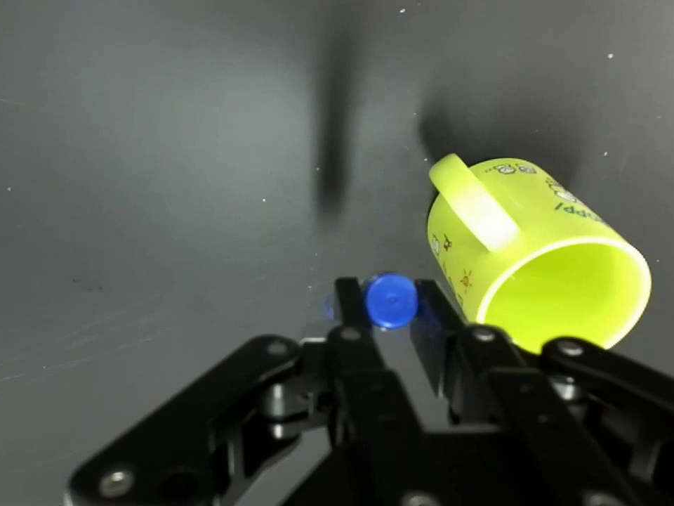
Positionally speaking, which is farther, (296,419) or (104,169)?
(104,169)

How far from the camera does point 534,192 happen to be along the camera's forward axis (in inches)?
11.50

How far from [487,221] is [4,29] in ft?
0.845

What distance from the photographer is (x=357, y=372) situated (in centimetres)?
10.5

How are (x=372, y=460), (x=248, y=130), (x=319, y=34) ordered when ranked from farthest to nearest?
1. (x=248, y=130)
2. (x=319, y=34)
3. (x=372, y=460)

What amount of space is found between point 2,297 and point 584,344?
0.354 m

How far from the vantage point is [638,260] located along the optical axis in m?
0.252

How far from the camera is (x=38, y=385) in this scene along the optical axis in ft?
1.256

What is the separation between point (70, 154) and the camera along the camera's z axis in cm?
28.7

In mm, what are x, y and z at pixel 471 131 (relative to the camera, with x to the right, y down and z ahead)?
(79, -72, 313)

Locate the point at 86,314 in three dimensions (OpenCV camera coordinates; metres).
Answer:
(-0.177, 0.043, 0.351)

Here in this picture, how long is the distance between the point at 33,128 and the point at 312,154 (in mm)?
158

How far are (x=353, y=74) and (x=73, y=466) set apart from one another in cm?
40.8

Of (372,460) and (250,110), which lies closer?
(372,460)

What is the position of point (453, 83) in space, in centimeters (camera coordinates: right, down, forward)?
(6.5, -9.5, 29.6)

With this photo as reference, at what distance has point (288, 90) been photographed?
28.5cm

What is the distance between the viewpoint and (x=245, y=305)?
1.196 feet

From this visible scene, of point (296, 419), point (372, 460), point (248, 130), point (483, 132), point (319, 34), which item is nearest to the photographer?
point (372, 460)

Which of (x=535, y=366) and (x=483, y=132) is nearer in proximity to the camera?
(x=535, y=366)

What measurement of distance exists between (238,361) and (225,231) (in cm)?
22.4

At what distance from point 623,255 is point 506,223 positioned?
0.059 meters

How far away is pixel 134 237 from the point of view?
32.2 centimetres

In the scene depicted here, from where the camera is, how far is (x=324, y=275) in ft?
1.178
